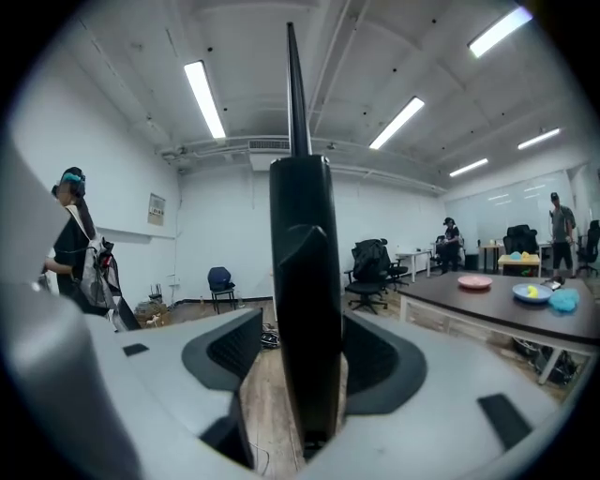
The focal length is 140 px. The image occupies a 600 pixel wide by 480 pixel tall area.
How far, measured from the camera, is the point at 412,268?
295.7cm

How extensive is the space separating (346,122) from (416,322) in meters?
3.679

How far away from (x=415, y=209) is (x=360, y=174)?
2344 millimetres

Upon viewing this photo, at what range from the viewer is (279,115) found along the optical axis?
6.621 ft

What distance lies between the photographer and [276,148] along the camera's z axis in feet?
7.345

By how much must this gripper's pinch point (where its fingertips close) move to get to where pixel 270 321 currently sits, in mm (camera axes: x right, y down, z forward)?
(-471, 1174, 1848)

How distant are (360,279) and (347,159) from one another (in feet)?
9.202

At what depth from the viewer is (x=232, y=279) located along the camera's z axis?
2.709 m

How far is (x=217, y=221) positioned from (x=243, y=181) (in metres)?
1.052

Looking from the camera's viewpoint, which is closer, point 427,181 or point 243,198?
point 243,198

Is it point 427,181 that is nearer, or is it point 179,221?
point 179,221

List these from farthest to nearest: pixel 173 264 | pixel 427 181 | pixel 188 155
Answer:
pixel 427 181
pixel 173 264
pixel 188 155

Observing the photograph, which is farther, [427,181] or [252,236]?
[427,181]

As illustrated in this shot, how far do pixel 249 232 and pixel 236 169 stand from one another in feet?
4.969

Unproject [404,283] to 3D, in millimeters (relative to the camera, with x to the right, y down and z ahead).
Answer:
(2432, 1020, 2842)

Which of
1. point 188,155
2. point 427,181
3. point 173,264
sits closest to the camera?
point 188,155

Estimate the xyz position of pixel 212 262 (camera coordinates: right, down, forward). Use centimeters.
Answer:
(-186.9, 46.7, 264.5)

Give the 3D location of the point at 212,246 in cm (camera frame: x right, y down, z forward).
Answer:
(-187.5, 11.5, 266.9)

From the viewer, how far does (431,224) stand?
12.357 feet

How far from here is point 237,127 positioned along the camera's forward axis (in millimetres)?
2113

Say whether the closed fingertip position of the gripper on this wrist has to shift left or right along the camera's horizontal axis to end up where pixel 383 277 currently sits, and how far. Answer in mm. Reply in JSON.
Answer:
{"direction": "right", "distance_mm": 1299}

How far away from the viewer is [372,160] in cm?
327.3

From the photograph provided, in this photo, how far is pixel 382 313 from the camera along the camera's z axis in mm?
1869

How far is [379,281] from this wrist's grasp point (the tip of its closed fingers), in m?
2.411

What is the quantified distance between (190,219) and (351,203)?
3.679 metres

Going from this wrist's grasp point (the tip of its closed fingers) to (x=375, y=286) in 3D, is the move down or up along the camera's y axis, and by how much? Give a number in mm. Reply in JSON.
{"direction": "down", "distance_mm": 649}

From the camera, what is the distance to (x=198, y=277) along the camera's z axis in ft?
8.377
